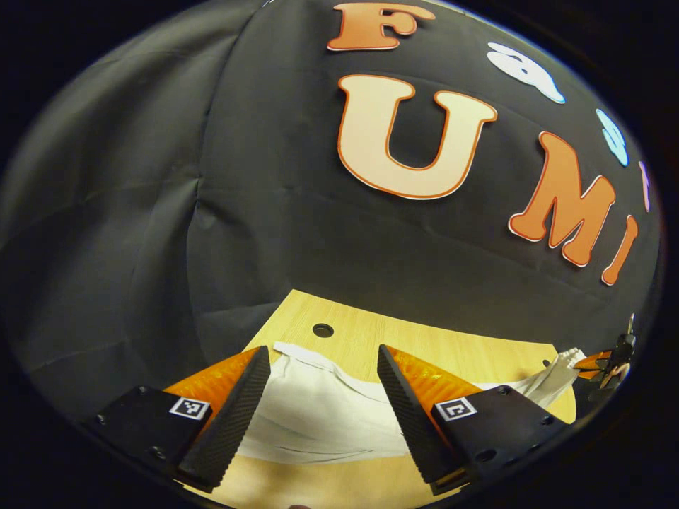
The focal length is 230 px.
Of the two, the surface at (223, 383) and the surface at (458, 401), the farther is the surface at (223, 383).
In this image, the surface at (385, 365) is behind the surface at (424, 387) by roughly 35 millimeters.
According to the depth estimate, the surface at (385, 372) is 124 millimeters from the camera.
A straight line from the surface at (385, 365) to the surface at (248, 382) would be 83 millimeters long.
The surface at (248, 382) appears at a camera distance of 97 millimeters.
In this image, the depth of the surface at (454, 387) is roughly 84 millimeters.
